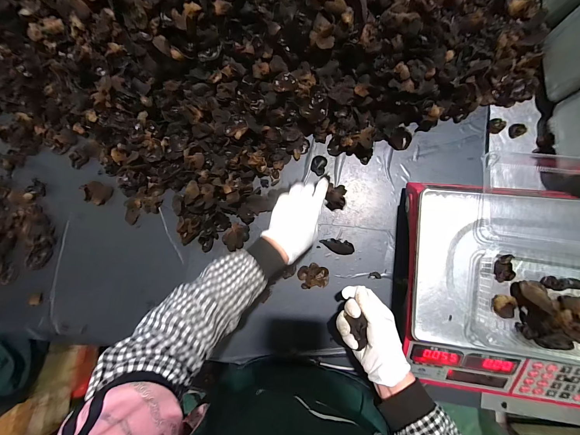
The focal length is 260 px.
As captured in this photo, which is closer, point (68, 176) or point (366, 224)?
point (366, 224)

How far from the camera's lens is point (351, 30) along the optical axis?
1.321 feet

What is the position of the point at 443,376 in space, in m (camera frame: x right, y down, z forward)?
(0.242, 0.251, 0.417)

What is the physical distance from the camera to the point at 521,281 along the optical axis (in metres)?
0.353

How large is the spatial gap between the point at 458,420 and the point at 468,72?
50.19 inches

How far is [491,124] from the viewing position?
1.595 ft

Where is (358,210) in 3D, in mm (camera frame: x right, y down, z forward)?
(131, -14, 507)

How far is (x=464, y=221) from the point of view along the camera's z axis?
382mm

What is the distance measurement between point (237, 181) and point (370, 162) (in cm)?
26.0

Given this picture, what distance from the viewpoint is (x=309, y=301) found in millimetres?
503

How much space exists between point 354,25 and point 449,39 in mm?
168

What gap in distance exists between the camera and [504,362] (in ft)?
1.276

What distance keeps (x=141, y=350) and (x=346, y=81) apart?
50.5 cm

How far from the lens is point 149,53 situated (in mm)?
467

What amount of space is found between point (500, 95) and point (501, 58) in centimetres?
6.3

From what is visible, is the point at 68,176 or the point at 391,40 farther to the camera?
the point at 68,176

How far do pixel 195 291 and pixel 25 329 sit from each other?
25.06 inches

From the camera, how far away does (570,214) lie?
36.3cm

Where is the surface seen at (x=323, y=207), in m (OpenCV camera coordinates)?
(0.066, -0.020, 0.512)

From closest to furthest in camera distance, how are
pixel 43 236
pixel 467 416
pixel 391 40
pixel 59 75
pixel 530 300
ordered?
pixel 530 300 → pixel 391 40 → pixel 59 75 → pixel 43 236 → pixel 467 416

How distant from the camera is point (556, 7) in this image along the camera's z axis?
46.0 cm

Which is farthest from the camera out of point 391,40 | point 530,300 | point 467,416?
point 467,416

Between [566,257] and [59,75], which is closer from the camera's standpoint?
[566,257]
